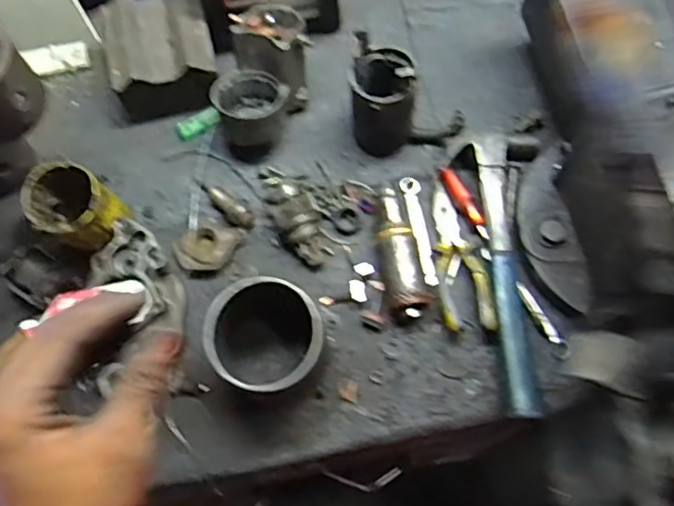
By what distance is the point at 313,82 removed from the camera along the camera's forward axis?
797 millimetres

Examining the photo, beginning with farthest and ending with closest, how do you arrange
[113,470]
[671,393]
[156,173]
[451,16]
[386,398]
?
[451,16]
[156,173]
[386,398]
[113,470]
[671,393]

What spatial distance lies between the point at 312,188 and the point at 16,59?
13.01 inches

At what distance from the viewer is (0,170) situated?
2.375 ft

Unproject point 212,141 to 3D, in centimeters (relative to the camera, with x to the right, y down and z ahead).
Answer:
(-15.5, -13.9, 75.6)

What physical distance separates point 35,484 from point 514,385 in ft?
1.483

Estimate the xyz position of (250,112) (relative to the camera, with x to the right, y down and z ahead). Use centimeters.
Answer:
(-10.7, -17.3, 74.9)

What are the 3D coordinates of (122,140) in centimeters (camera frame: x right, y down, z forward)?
(-27.1, -14.2, 76.8)

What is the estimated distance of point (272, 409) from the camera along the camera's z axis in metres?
0.672

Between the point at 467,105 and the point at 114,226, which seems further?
the point at 467,105

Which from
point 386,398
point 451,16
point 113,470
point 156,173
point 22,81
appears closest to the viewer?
point 113,470

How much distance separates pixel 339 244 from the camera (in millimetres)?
721

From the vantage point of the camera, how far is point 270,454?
644 mm

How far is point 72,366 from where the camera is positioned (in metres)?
0.293

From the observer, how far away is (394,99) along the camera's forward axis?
650 mm

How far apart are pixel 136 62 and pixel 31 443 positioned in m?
0.542

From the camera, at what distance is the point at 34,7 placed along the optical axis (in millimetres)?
902

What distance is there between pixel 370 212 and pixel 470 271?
0.451ft

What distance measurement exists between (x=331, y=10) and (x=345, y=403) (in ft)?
1.621

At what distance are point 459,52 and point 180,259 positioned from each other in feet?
1.499

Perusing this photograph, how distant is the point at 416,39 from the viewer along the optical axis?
82.4 cm

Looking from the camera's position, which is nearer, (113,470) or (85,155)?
(113,470)
